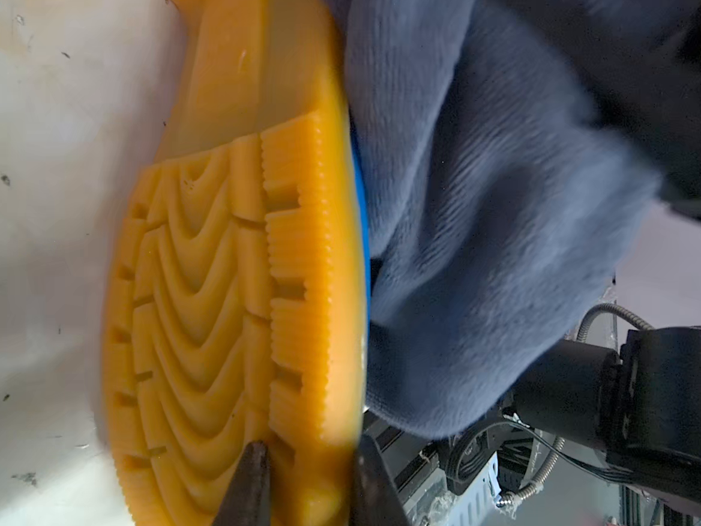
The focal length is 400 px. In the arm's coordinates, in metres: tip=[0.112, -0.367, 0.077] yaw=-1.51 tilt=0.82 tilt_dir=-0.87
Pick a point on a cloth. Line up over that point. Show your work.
Cloth: at (509, 190)
Where the gripper would land: (181, 389)
Error right in the image ≈ 0.030 m
Error up in the image ≈ 0.060 m
Image right, in the arm's axes = (cos(yaw), sin(yaw)) = (cos(-1.51), sin(-1.51)) = (0.061, -0.998)
Image up, in the arm's axes = (-sin(yaw), cos(yaw)) = (0.998, 0.061)
Move = error right × image right + error up × image up = 0.030 × (0.061, -0.998) + 0.060 × (0.998, 0.061) = (0.062, -0.026) m
New position = tip + move = (0.112, -0.367) + (0.062, -0.026) = (0.174, -0.393) m
Distance to move = √(0.062² + (-0.026)²) = 0.067 m
Lined up before moving (within 0.02 m)? 0.067 ≥ 0.02, so no
